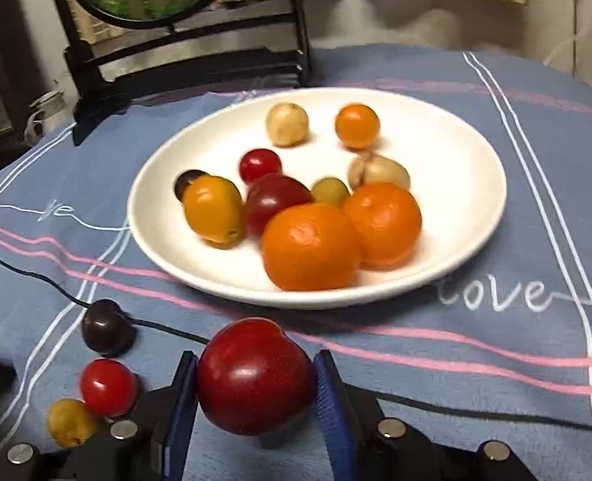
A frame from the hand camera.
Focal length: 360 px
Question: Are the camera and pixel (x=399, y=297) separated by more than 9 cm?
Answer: yes

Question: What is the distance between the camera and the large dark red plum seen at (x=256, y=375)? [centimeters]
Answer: 10.0

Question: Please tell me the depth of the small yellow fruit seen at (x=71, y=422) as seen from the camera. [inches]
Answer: 4.8

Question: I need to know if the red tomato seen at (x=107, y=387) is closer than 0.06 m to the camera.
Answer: no

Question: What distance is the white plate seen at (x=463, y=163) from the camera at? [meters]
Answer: 0.235

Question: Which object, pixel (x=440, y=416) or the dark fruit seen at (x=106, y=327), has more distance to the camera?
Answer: dark fruit seen at (x=106, y=327)

